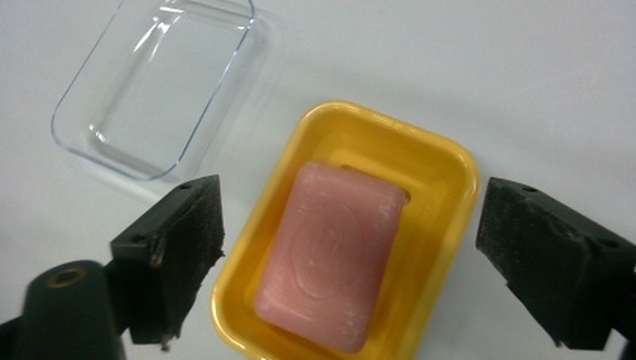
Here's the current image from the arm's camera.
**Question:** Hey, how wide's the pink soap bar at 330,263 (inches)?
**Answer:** 2.0 in

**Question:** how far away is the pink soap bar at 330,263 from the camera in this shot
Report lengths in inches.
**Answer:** 5.6 in

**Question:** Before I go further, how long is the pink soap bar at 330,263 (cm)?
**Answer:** 7.6 cm

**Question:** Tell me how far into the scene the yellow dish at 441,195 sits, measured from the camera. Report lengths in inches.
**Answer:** 6.5 in

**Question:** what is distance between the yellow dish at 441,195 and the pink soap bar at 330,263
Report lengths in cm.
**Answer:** 6.7 cm

